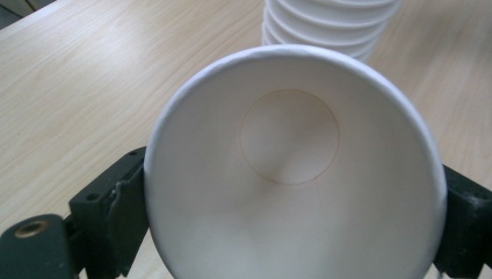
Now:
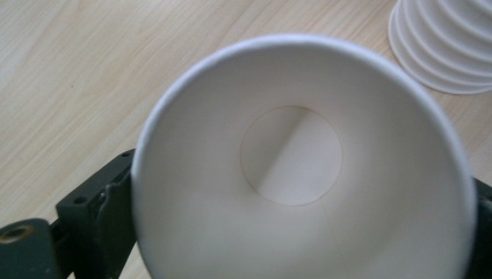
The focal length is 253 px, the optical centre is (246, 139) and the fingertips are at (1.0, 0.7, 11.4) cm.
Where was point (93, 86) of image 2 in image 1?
[38, 133]
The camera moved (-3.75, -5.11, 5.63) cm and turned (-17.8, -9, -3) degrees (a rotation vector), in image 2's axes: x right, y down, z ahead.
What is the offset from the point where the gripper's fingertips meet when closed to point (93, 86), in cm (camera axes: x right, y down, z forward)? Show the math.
In image 1: (38, 133)
Lens distortion: small
With the camera's turn undone = (38, 133) rotated by (17.8, 9, 3) degrees = (90, 47)
Shift in y = 47 - 86 = -39 px
Pixels from centre = 47 - 139 = -92 px
Depth = (focal length * move down - pixels from centre * move ahead) / shift = (253 * (-5.11) - (-92) * 5.63) / (-39) = (-1292.83 - (-517.96)) / (-39) = -774.87 / (-39) = 19.9 cm
Right of the camera = (x - centre x) * depth / focal length = (93 - 246) * 19.9 / 253 = -12.0 cm
Down from the camera = (y - centre y) * depth / focal length = (86 - 139) * 19.9 / 253 = -4.2 cm
From the fingertips = (right, down, depth) - fingertips = (-12.0, -4.2, 19.9) - (1.0, 0.7, 11.4) = (-13.0, -4.9, 8.5) cm
If I closed now, would that point be between the fingertips? no
